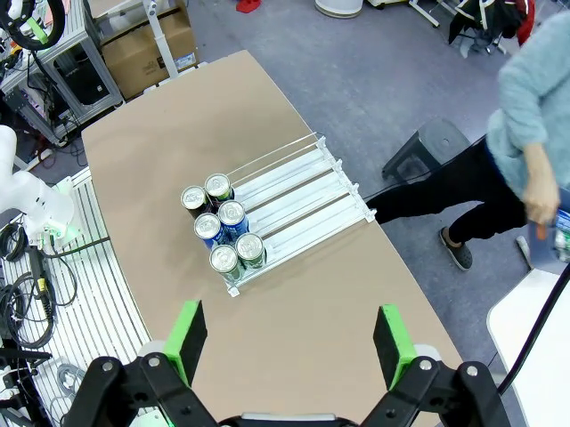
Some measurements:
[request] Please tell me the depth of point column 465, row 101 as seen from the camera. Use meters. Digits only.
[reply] 2.01
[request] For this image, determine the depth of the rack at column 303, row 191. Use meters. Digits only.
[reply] 0.77
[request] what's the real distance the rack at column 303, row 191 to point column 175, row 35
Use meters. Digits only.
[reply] 1.57
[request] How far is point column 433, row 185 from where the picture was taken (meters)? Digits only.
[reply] 1.07
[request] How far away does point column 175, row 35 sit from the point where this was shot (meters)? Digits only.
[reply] 1.67
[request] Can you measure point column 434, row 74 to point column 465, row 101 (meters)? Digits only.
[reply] 0.32
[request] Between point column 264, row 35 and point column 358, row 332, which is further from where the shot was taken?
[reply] point column 264, row 35
